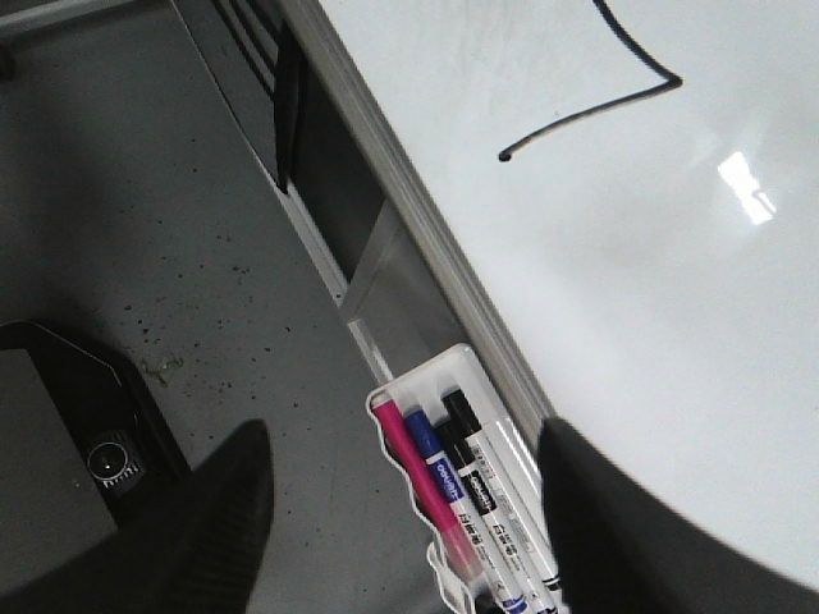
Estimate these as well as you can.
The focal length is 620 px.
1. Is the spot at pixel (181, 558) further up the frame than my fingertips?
No.
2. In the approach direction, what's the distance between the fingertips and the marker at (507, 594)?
That'd be 21.4cm.
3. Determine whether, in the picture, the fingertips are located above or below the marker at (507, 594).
In the picture, the fingertips are above the marker at (507, 594).
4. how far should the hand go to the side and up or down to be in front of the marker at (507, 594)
Shift 6.2cm right and 25.3cm down.
